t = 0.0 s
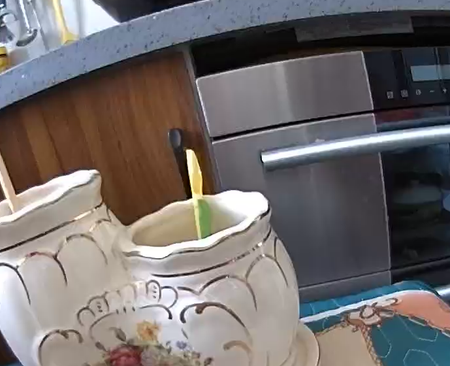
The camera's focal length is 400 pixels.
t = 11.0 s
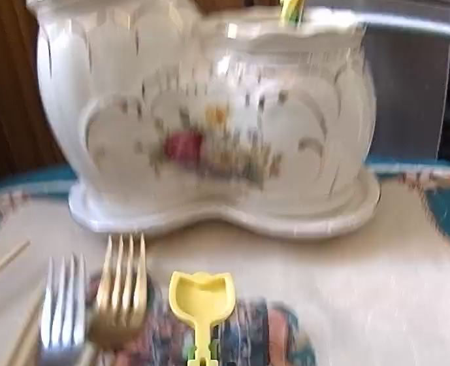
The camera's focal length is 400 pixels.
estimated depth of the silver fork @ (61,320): 0.180 meters
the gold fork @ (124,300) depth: 0.187 meters
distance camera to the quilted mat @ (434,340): 0.150 meters
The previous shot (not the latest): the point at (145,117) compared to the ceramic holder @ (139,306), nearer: the ceramic holder @ (139,306)
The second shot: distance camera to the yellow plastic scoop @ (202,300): 0.145 meters
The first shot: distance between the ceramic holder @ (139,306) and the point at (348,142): 0.321 meters
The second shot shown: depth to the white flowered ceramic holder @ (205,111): 0.183 meters
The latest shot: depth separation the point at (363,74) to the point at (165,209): 0.035 meters
